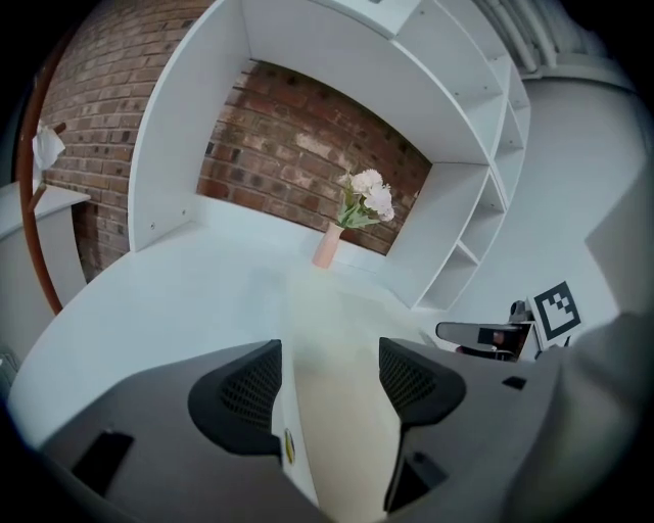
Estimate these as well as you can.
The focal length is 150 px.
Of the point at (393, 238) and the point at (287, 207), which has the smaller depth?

point at (287, 207)

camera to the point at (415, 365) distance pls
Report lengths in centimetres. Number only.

6

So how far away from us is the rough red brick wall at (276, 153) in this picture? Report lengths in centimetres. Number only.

41

